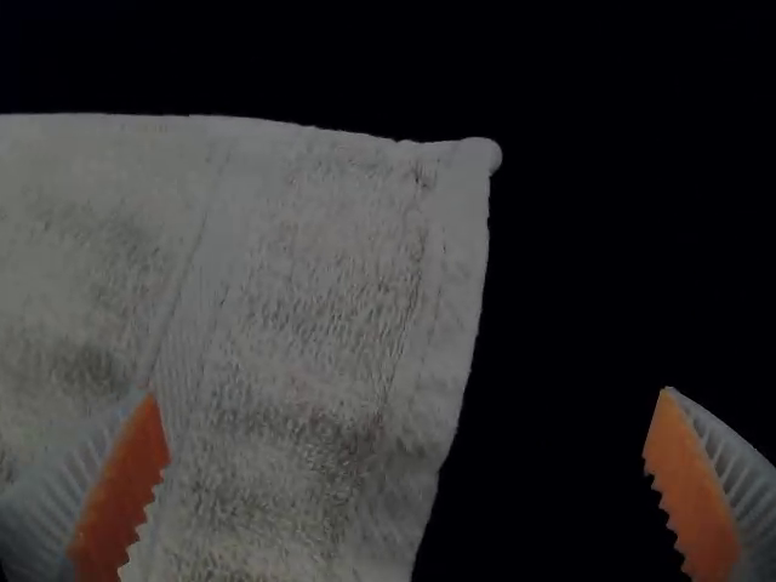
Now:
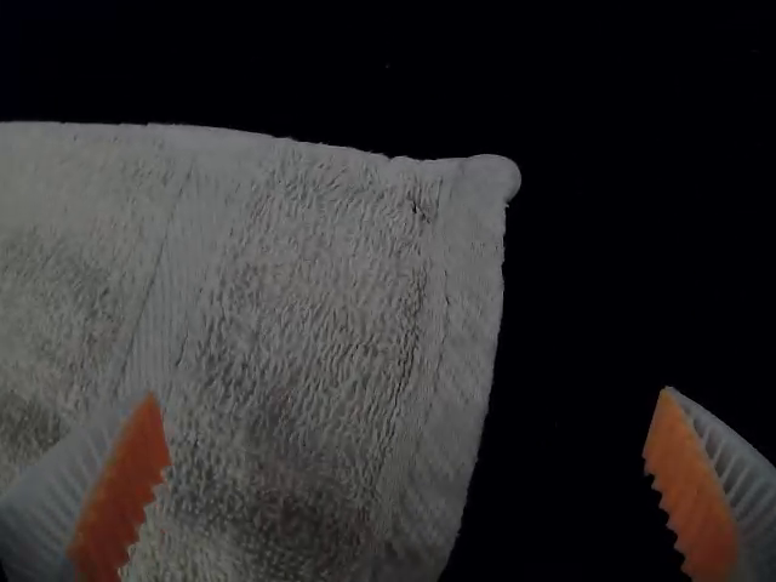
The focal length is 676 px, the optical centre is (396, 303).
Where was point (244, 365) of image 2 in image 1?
[279, 302]
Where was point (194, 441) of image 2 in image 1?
[236, 365]
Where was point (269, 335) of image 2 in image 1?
[300, 278]
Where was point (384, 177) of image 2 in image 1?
[393, 156]
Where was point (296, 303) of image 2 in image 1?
[322, 253]
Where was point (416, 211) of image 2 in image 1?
[418, 181]
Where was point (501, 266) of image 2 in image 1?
[487, 220]
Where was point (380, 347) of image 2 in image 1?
[390, 284]
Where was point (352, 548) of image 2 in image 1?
[369, 445]
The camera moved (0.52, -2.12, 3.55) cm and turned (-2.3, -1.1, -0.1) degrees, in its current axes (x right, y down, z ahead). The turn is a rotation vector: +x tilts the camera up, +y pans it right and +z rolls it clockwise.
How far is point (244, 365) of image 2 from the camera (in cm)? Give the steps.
In image 1: (279, 302)
Lens distortion: small
With the camera's turn undone = (279, 302) rotated by (2.3, 1.1, 0.1) degrees = (292, 275)
Shift in y = 275 − 365 = -90 px
Pixels from centre = 275 − 303 = -28 px
Depth = (focal length × move down − pixels from centre × move ahead) ÷ shift = (676 × (-2.12) − (-28) × 3.55) ÷ (-90) = (-1433.12 − (-99.4)) ÷ (-90) = -1333.72 ÷ (-90) = 14.8 cm
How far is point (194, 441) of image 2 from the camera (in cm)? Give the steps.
In image 1: (236, 365)
Lens distortion: too large to triangulate
Depth ≈ 14.0 cm
